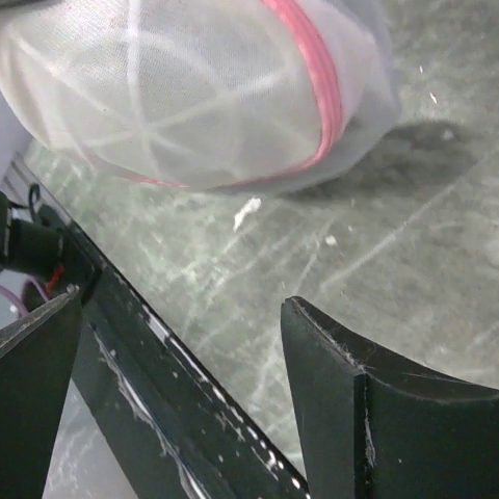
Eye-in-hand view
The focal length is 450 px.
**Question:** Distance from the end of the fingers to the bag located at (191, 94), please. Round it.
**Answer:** 4 in.

